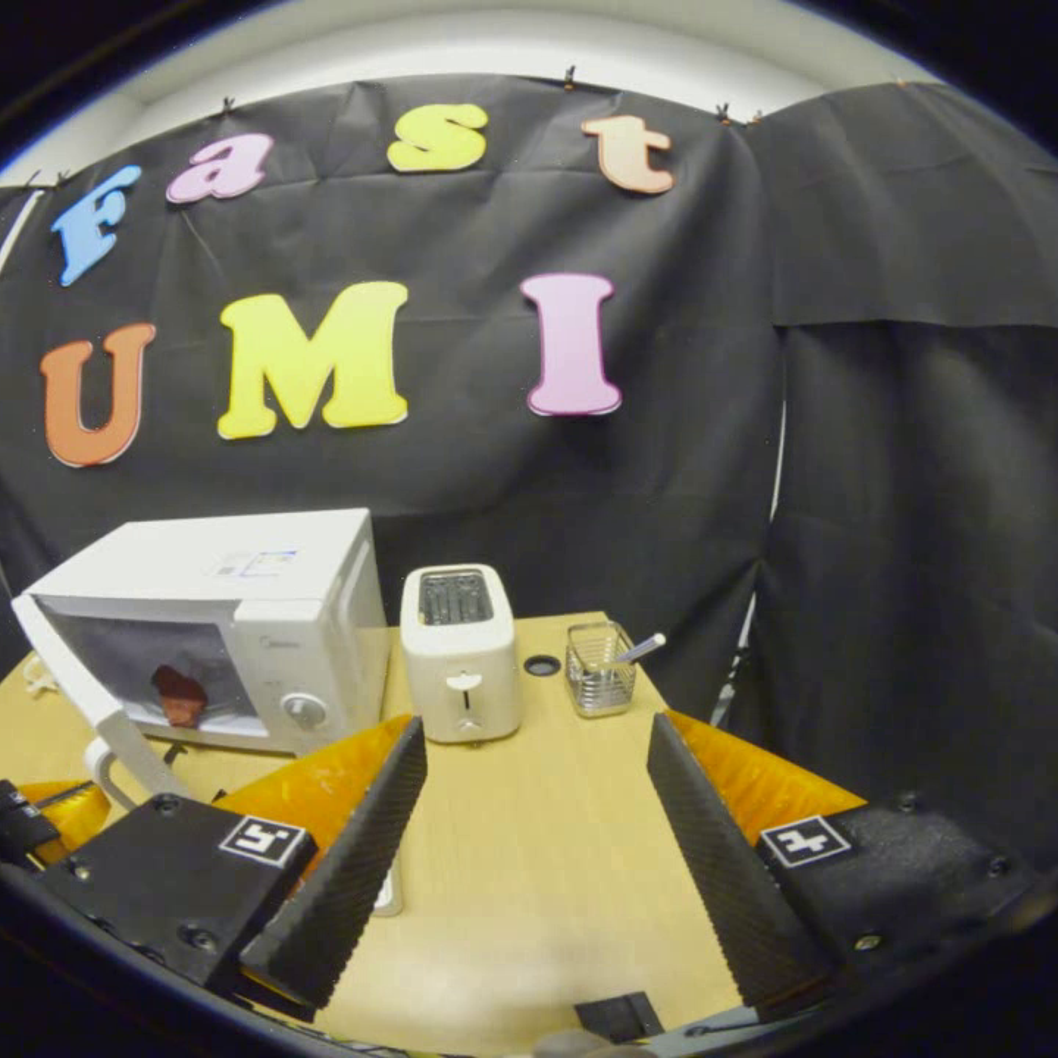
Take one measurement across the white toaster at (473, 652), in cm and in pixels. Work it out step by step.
Actual size ≈ 11.5 cm
Opposite edges: (404, 660), (515, 648)
Size in pixels = √((515 − 404)² + (660 − 648)²) = 112 px
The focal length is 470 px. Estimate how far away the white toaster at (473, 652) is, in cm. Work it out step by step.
Distance from the camera = focal length × actual size / size in pixels = 470 × 11.5 / 112 = 48.3 cm
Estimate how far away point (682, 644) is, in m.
0.990
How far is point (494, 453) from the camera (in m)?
0.815
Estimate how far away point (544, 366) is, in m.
0.775
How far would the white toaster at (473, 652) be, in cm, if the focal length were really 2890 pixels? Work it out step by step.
Distance from the camera = focal length × actual size / size in pixels = 2890 × 11.5 / 112 = 296.7 cm
